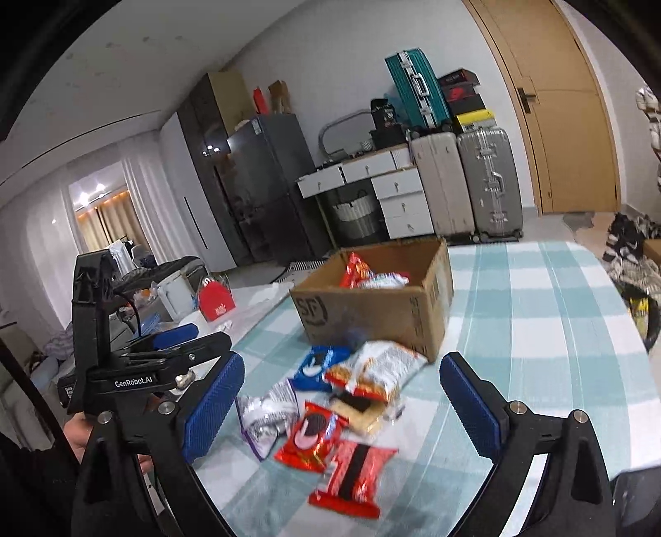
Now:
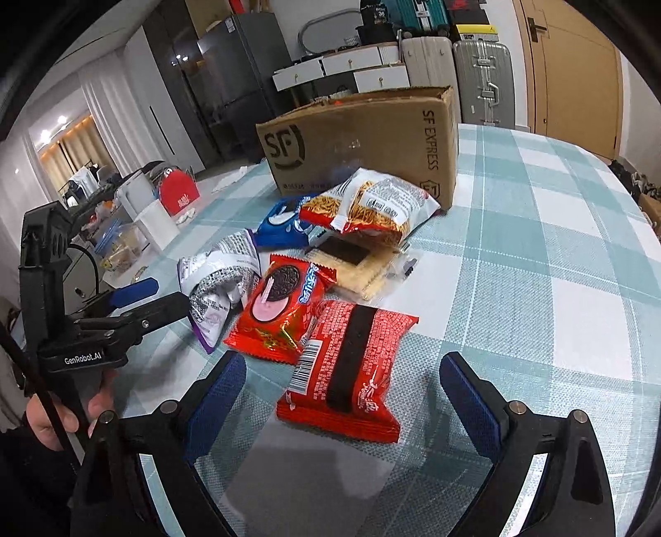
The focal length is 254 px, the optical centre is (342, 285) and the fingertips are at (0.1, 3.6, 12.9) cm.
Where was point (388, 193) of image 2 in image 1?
[384, 367]
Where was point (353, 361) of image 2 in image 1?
[354, 475]
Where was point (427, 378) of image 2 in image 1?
[401, 486]
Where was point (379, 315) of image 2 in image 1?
[371, 450]
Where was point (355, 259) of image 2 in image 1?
[362, 407]
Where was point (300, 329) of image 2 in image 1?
[325, 453]
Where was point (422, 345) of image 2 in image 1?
[400, 466]
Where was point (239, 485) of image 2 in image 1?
out of view
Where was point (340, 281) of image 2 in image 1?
[351, 424]
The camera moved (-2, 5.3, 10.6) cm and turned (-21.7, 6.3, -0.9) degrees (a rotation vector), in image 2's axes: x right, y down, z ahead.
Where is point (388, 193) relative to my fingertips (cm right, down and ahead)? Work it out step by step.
Same point in image 1: (384, 367)
Lens distortion: too large to triangulate
Estimated depth ~ 18.0 cm
Right of the camera ~ 3.5 cm
Down from the camera ~ -6.9 cm
From the fingertips = (right, down, depth) - fingertips = (3.5, -6.9, 18.0) - (0.1, 3.6, 12.9) = (3.4, -10.5, 5.1) cm
Would the fingertips close on that exact spot? no
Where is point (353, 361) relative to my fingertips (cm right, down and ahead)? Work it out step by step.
Same point in image 1: (354, 475)
Lens distortion: too large to triangulate
Estimated depth ~ 12.6 cm
Right of the camera = (x - centre x) * depth / focal length = (353 - 342) * 12.6 / 254 = 0.5 cm
Down from the camera = (y - centre y) * depth / focal length = (361 - 285) * 12.6 / 254 = 3.8 cm
From the fingertips = (right, down, depth) - fingertips = (0.5, 3.8, 12.6) - (0.1, 3.6, 12.9) = (0.4, 0.2, -0.3) cm
Would the fingertips close on that exact spot? yes
